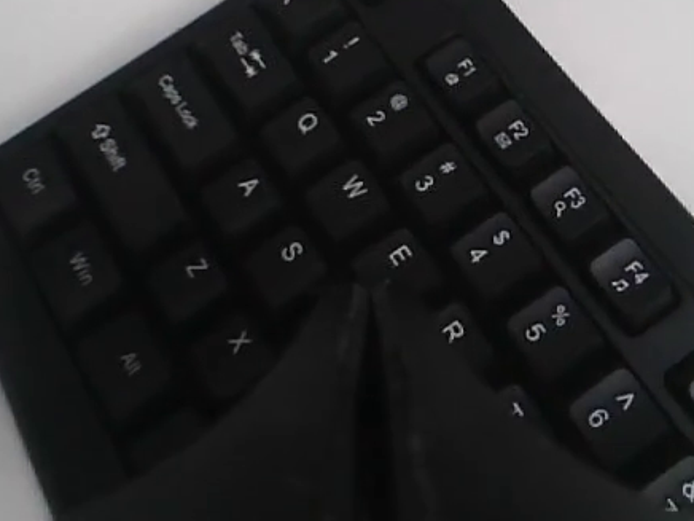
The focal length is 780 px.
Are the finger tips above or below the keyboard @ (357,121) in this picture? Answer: Below
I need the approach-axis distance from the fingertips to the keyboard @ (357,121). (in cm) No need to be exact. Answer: 7
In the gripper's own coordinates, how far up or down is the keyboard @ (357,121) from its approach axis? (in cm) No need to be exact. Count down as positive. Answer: -2
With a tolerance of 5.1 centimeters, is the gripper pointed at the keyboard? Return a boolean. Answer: True
